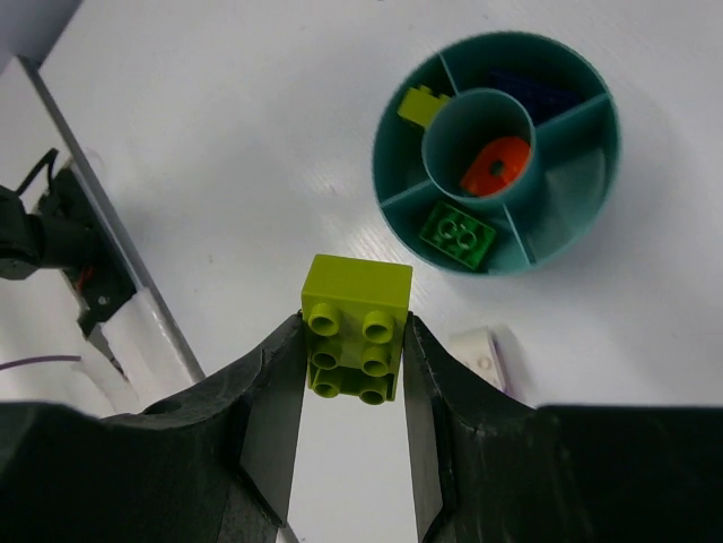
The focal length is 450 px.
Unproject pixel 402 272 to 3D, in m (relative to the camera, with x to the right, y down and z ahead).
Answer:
(0.010, 0.001, 0.136)

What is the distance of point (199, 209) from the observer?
48.2 centimetres

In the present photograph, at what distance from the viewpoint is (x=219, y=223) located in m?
0.470

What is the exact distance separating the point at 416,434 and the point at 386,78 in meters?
0.360

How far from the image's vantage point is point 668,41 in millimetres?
310

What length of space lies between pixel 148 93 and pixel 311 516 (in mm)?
494

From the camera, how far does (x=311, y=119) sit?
42.5 cm

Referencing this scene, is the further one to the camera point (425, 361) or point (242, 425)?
point (425, 361)

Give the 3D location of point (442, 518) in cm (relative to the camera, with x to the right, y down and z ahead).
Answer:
(1.2, 4.0, 7.2)

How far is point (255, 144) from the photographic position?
451 millimetres

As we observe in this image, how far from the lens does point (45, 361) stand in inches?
21.80

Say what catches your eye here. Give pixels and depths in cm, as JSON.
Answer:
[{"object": "purple-and-white brick", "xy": [480, 348], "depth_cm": 32.7}, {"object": "table", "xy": [226, 136], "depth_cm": 46.7}, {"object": "lime-green brick", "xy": [357, 296], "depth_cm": 12.7}, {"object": "dark green brick", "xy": [458, 235], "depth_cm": 31.8}, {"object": "teal bowl", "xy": [565, 195], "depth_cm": 32.2}]

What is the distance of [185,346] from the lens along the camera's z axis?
1.621ft

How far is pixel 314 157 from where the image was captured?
1.390 feet

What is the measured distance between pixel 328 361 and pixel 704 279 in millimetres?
290

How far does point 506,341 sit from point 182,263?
1.153ft

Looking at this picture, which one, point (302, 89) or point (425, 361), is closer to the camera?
point (425, 361)

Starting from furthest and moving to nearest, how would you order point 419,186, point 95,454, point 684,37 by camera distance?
point 684,37, point 419,186, point 95,454
